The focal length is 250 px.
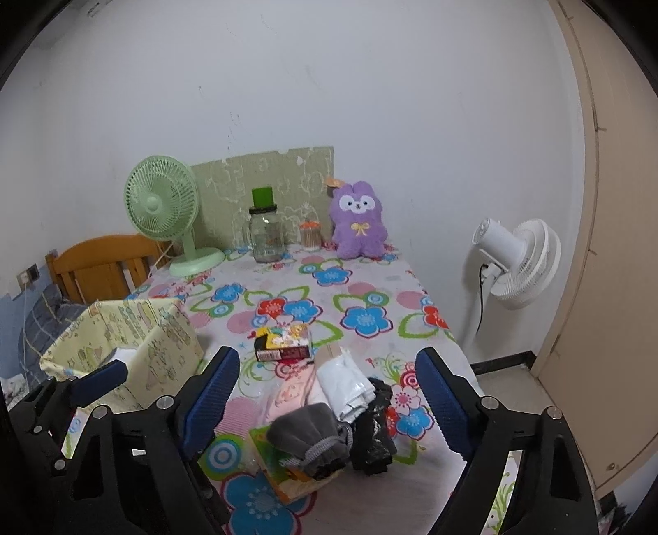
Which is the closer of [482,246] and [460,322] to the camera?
[482,246]

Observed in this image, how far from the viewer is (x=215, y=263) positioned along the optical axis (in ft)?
2.123

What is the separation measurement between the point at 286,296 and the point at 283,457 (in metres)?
0.332

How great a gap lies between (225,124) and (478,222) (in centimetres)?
84.5

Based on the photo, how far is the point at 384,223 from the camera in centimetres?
73.0

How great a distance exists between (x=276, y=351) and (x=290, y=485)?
7.11 inches

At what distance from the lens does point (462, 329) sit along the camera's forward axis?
0.903 metres

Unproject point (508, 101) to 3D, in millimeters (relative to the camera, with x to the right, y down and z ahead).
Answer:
(608, -605, 515)

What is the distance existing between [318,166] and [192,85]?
0.498 m

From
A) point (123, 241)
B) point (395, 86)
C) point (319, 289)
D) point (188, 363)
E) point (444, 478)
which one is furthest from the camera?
point (123, 241)

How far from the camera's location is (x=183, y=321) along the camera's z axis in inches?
11.00

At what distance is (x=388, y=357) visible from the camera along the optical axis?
0.313 m

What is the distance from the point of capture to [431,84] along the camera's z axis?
529 mm

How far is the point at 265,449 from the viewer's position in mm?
167

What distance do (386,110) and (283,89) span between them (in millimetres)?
294

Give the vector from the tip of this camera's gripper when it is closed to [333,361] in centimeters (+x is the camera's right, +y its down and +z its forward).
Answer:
(0.5, 3.8, 9.9)

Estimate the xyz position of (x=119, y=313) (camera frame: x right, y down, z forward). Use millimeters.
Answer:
(-314, 48, 288)

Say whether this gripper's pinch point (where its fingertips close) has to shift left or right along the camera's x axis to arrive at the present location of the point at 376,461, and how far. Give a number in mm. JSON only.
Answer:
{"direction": "right", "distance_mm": 40}

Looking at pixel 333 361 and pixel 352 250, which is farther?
pixel 352 250

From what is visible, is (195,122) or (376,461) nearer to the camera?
(376,461)

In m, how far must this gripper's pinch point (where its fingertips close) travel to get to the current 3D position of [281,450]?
0.099

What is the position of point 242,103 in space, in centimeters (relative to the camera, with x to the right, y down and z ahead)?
(-24.2, -51.0, 56.3)

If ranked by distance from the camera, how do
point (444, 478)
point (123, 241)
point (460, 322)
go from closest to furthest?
point (444, 478), point (123, 241), point (460, 322)

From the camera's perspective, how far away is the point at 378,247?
605 mm

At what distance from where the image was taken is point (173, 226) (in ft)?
1.688

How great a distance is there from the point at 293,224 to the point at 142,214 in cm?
43.2

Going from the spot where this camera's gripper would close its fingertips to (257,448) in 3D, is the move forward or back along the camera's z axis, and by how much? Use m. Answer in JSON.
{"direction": "forward", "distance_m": 0.038}
